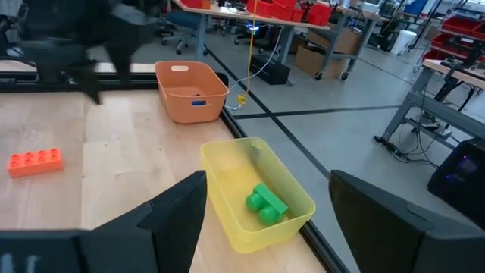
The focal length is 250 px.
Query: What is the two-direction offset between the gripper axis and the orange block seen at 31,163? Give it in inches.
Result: Left: 13.2 in and down: 4.3 in
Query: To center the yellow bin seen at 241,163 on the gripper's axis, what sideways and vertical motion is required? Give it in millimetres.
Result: Left: 16 mm and down: 159 mm
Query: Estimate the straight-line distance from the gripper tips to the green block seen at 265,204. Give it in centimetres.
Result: Approx. 29.9 cm
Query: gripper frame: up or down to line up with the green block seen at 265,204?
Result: Down
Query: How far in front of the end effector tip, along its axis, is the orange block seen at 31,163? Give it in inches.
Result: Approx. 9.3 in
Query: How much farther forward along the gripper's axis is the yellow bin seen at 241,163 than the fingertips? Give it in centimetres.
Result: Approx. 33.6 cm
